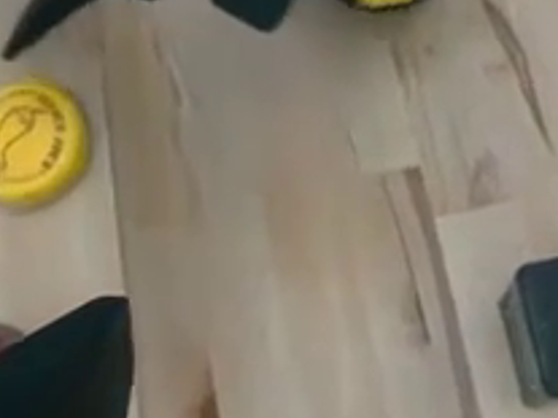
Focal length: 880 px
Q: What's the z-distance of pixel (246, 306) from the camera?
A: 470 mm
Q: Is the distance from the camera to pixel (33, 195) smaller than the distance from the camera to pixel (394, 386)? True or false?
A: true
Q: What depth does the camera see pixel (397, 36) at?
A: 499 mm
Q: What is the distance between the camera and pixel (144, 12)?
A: 528 mm
